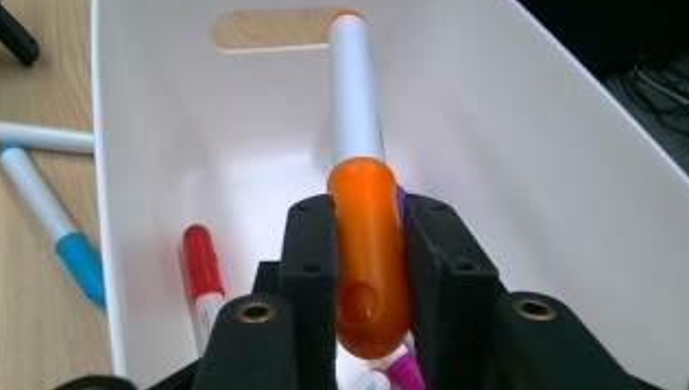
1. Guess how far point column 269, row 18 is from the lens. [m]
0.440 m
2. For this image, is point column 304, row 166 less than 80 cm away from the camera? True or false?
true
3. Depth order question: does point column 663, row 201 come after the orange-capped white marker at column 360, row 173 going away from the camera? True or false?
true
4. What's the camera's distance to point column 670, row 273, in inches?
6.9 in
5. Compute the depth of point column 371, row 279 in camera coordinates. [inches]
3.9 in
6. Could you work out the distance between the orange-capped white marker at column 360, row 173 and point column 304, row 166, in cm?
19.4 cm
